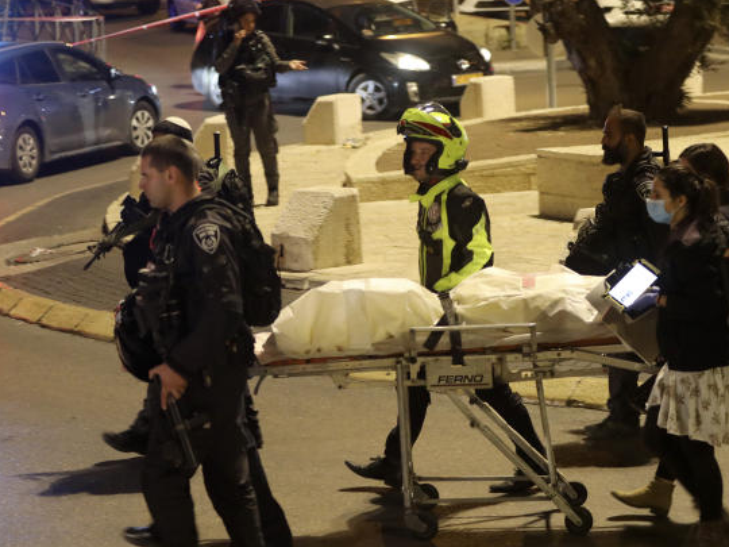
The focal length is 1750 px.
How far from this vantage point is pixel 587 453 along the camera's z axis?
29.0ft

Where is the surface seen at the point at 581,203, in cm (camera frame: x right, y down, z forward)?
(186, -60, 1502)

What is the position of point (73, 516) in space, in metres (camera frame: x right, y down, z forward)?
(-1.34, 1.12, 8.11)

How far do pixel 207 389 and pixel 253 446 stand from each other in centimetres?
62

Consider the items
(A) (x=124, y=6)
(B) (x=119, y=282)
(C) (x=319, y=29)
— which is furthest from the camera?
(A) (x=124, y=6)

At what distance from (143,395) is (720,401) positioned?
4.36 m

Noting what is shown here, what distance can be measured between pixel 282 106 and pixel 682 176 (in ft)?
57.9

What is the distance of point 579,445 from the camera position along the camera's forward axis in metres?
9.00

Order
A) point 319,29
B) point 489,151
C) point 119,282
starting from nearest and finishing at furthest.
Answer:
point 119,282 < point 489,151 < point 319,29

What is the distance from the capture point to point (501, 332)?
7.07 meters

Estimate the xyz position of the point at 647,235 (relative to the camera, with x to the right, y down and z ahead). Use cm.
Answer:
(137, -18, 845)

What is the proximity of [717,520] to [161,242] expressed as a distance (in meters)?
2.50

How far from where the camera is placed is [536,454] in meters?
7.52

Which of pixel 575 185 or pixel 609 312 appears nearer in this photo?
pixel 609 312

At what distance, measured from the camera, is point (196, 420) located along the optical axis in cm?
653

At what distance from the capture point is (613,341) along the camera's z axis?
7.22 metres

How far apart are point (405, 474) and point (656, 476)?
112 centimetres

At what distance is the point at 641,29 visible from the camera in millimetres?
19243

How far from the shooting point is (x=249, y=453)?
7341 millimetres

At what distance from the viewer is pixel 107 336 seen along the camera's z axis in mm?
12004

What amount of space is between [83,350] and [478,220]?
15.1ft

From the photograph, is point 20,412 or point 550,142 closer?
point 20,412
